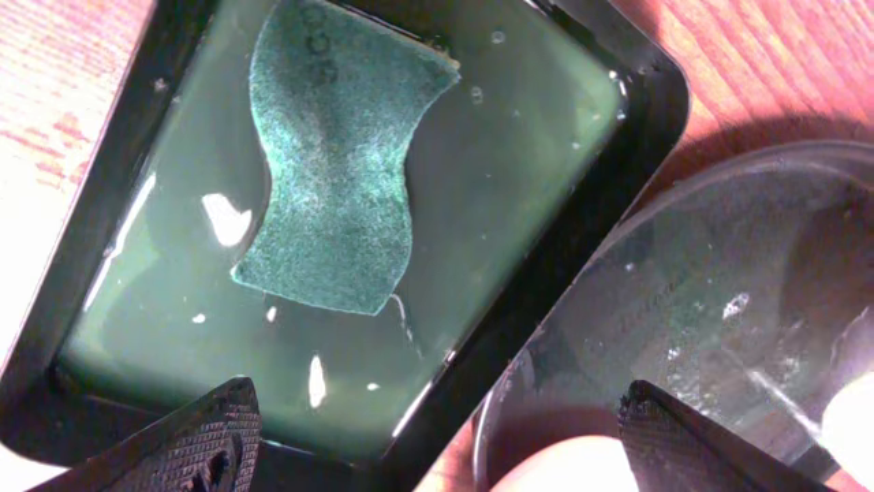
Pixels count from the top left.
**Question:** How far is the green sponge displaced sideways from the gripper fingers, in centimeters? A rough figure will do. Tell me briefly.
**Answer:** 4 cm left or so.

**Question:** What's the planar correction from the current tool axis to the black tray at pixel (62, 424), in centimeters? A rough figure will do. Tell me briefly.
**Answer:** The gripper should go 16 cm left and 8 cm down.

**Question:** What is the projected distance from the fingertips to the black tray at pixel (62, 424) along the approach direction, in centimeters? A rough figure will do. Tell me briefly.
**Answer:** About 7 cm.

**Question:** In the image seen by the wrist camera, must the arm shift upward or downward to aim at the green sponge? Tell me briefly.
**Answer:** Head up to aim at the green sponge.

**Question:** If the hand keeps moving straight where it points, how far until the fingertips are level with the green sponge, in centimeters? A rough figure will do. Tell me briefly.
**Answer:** 12 cm forward.

